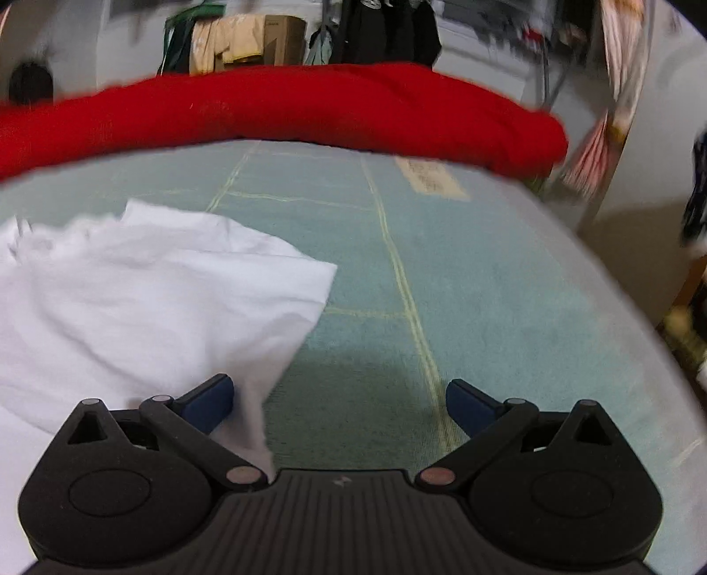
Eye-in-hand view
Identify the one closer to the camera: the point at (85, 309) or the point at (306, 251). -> The point at (85, 309)
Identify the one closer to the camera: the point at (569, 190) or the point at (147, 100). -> The point at (147, 100)
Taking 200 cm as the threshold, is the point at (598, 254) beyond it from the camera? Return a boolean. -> False
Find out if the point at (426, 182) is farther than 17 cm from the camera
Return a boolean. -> True
